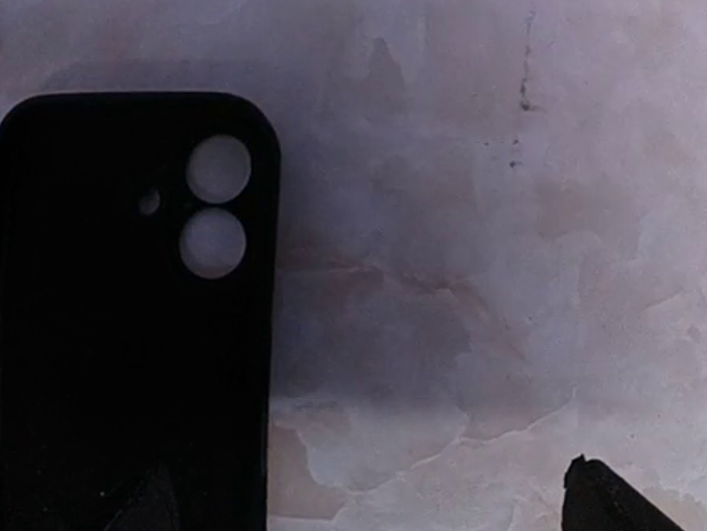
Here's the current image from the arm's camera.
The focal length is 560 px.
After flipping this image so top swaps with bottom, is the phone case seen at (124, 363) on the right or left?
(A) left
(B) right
(A)
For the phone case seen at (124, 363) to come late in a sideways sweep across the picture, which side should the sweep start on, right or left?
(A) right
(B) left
(A)
